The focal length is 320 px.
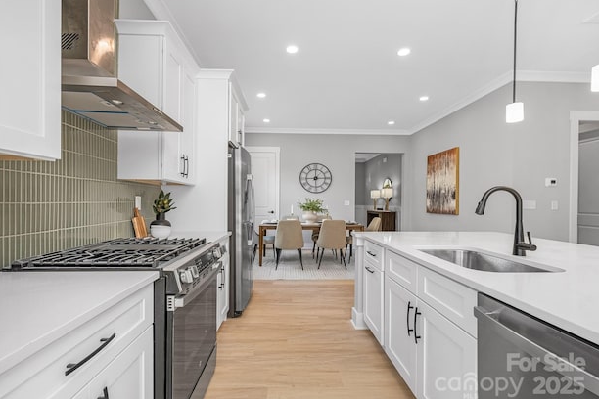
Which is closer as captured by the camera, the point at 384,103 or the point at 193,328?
the point at 193,328

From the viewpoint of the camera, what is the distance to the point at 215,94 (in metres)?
2.86

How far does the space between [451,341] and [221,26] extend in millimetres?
3069

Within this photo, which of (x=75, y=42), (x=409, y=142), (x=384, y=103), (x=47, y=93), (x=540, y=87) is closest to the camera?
(x=47, y=93)

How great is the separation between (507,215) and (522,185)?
43cm

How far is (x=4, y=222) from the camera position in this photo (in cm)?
123

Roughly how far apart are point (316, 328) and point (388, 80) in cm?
329

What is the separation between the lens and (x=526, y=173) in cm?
418

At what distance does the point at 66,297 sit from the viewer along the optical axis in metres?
0.88

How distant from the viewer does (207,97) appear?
2.85 metres

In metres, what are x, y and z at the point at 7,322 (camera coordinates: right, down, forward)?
(-0.65, 0.27, 0.70)

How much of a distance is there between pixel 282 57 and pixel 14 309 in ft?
11.2

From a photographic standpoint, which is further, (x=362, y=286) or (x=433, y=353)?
(x=362, y=286)

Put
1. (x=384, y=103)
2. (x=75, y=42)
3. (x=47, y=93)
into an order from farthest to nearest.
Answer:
(x=384, y=103)
(x=75, y=42)
(x=47, y=93)

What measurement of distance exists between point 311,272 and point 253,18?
11.6 feet

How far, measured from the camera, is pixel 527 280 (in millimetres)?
1078

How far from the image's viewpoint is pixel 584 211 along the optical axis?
15.6 feet

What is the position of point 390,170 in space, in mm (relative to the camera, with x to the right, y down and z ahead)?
(2586, -824, 9111)

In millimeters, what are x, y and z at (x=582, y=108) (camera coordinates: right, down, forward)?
(3679, -1188, 4185)

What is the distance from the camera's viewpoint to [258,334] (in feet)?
8.77

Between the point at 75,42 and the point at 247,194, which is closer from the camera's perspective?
the point at 75,42

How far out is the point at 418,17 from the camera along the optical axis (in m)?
2.81

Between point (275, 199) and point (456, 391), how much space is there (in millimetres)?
6055
